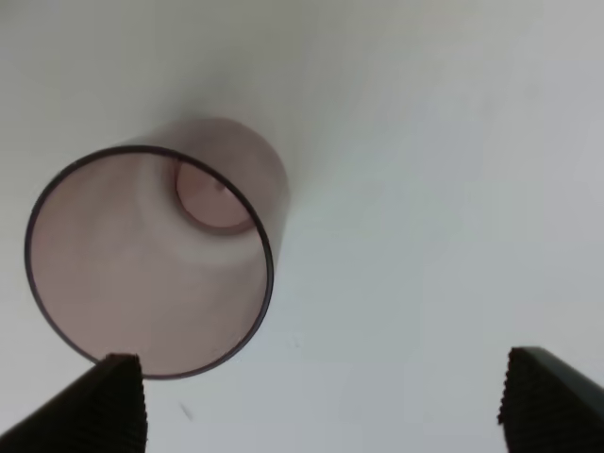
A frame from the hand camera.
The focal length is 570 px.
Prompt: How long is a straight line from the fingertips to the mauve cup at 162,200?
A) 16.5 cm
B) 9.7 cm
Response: A

